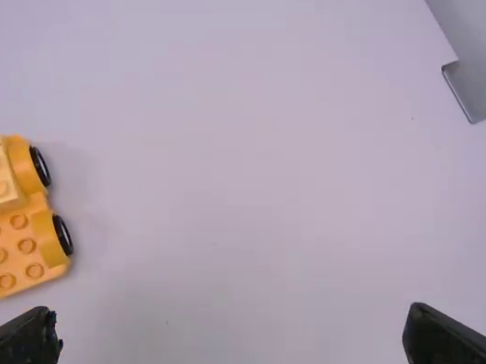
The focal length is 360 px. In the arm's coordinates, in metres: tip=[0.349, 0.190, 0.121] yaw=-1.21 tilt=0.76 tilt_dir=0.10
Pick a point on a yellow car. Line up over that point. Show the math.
Yellow car: at (12, 245)
Spot straight below the gripper: (177, 309)
Error right in the picture ≈ -0.100 m
Error up in the picture ≈ 0.036 m
Picture right, in the arm's axes = (cos(yaw), sin(yaw)) = (cos(-1.21), sin(-1.21)) = (0.353, -0.936)
Picture up, in the arm's axes = (-sin(yaw), cos(yaw)) = (0.936, 0.353)
Move = error right · picture right + error up · picture up = -0.100 · (0.353, -0.936) + 0.036 · (0.936, 0.353) = (-0.002, 0.106) m
New position = tip + move = (0.349, 0.190) + (-0.002, 0.106) = (0.347, 0.296) m
Length of the move = √((-0.002)² + 0.106²) = 0.106 m
Lined up before the move (within 0.02 m)? 0.106 ≥ 0.02, so no
